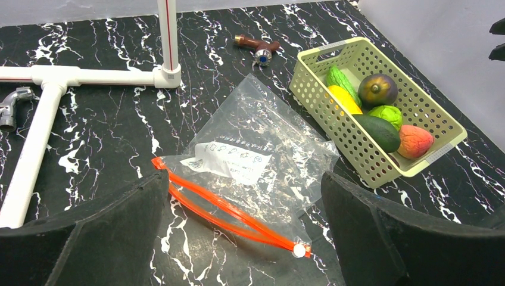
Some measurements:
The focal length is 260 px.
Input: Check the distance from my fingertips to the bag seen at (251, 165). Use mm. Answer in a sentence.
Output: Measured from the fingertips, the bag seen at (251, 165) is 185 mm away.
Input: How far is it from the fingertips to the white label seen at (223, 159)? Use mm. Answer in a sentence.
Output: Measured from the fingertips, the white label seen at (223, 159) is 197 mm away.
